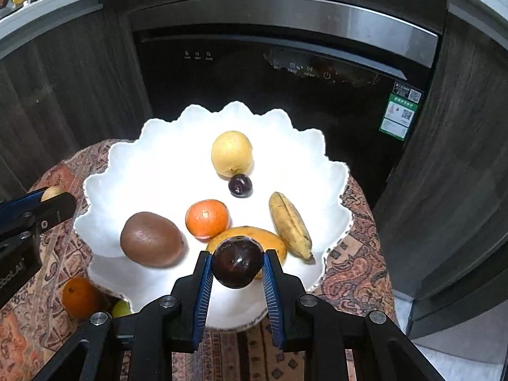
Question: At a constant speed, which of the dark glossy round fruit near (238, 256) or the yellow round fruit near (232, 147) would the camera reach later if heading straight for it?
A: the yellow round fruit B: the dark glossy round fruit
Answer: A

Question: Would a sticker reading 'bigger of the pair' be misplaced if it went on the dark glossy round fruit near (238, 256) rather than the yellow round fruit near (232, 147)?
A: no B: yes
Answer: B

Question: Suppose a life-size photo of the dark glossy round fruit near (238, 256) is scaled to the real-world size of the yellow round fruit near (232, 147). Does it get enlarged?
A: yes B: no
Answer: A

Question: If this photo were mirrored side-to-side, on which side of centre would the white scalloped bowl near (161, 173) be: right or left?
A: left B: right
Answer: B

